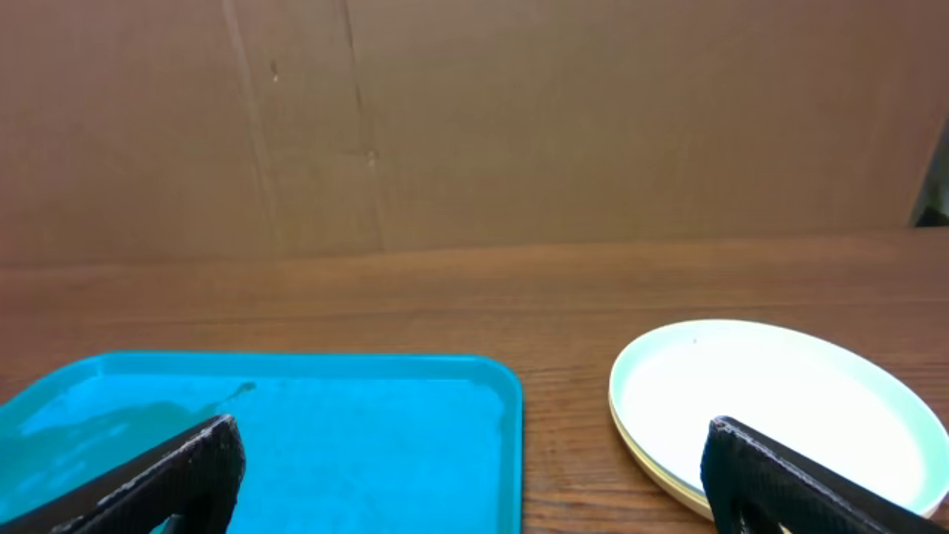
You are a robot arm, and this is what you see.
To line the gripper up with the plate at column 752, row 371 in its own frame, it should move 0.21 m right and 0.15 m down.
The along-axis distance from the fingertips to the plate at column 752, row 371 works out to 0.23 m.
